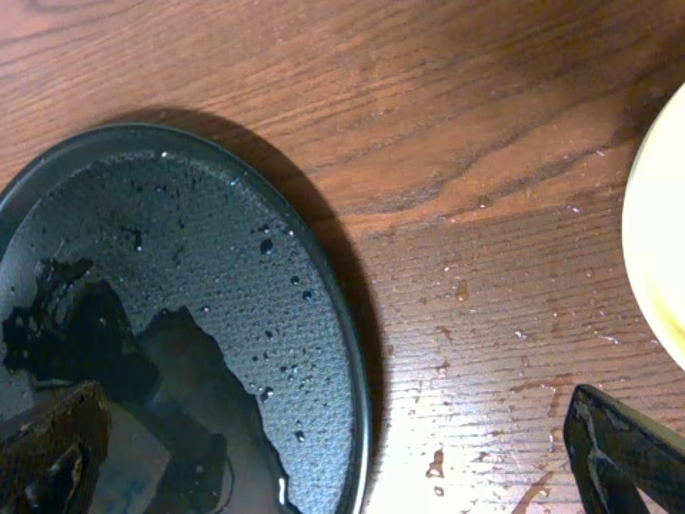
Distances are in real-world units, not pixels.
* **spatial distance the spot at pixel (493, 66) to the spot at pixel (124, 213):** 0.26 meters.
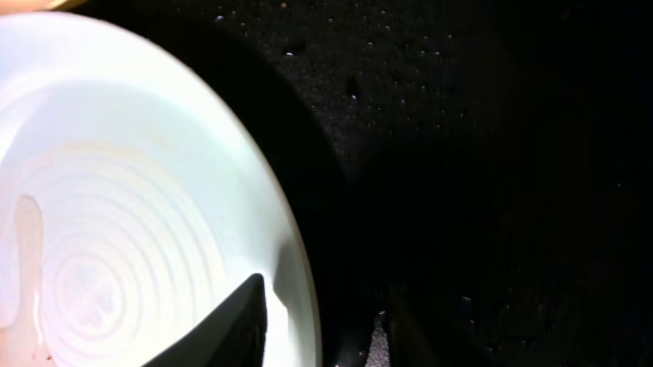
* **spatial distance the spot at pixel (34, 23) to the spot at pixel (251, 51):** 0.08 meters.
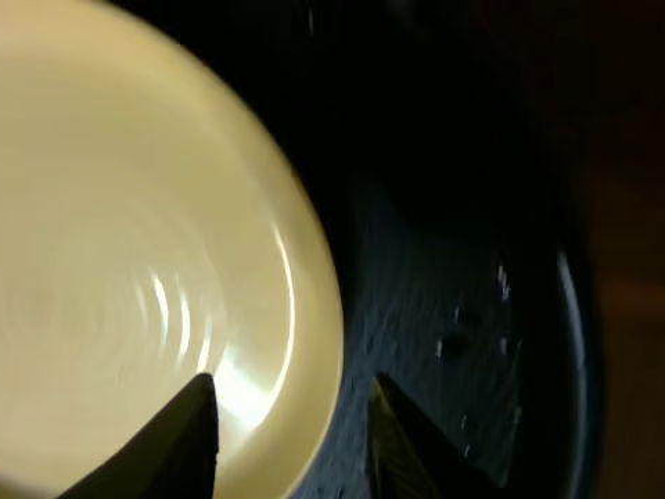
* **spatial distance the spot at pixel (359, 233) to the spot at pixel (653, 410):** 0.11 meters.
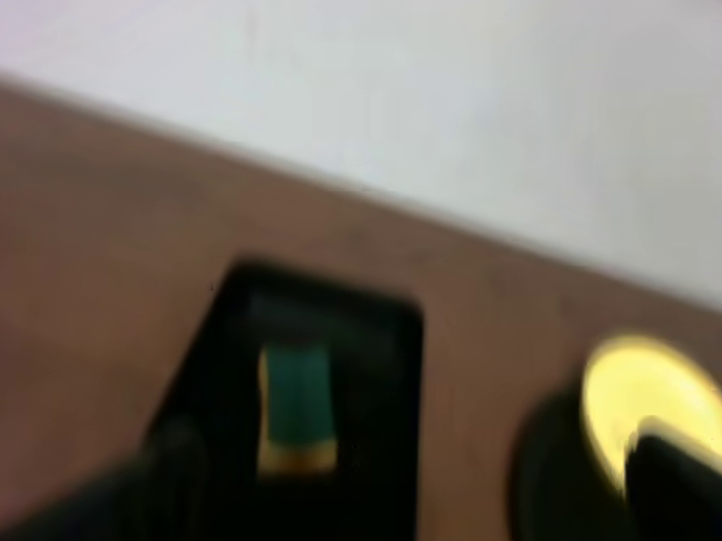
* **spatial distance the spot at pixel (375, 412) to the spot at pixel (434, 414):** 0.06 meters.
